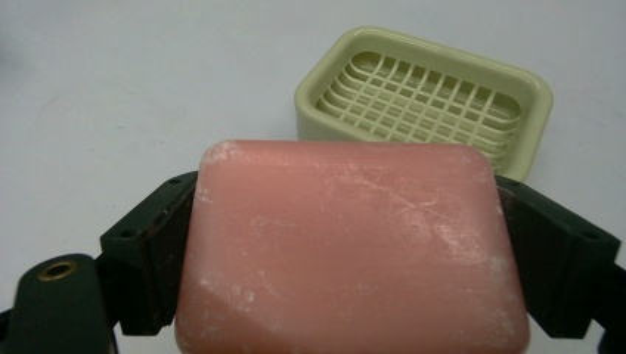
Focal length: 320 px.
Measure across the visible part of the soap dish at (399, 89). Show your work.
True size ≈ 12.3 cm
Edges: (306, 77), (545, 122)
Apparent size = √((545 − 306)² + (122 − 77)²) = 243 px
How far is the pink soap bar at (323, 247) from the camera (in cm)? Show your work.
True size ≈ 7.0 cm
Edges: (188, 247), (510, 247)
Apparent size = 510 − 188 = 322 px
Depth = focal length × true size ÷ apparent size = 320 × 7.0 ÷ 322 = 7.0 cm
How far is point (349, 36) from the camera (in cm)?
19.7
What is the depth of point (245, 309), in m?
0.063
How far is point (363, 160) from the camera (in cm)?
7.7
